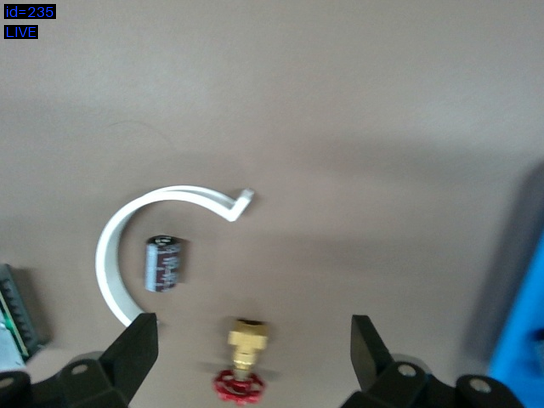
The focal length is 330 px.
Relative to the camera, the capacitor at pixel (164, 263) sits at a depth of 0.307 m.
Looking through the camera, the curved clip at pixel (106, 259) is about 0.310 m away.
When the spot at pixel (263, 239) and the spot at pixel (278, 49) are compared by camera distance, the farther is the spot at pixel (263, 239).
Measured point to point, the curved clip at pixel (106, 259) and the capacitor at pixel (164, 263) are 0.056 m apart.
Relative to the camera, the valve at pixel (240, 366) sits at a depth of 0.326 m.
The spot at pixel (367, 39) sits 0.271 m from the camera.
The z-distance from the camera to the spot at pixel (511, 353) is 0.307 m.
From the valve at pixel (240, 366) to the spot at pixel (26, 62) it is 0.340 m.
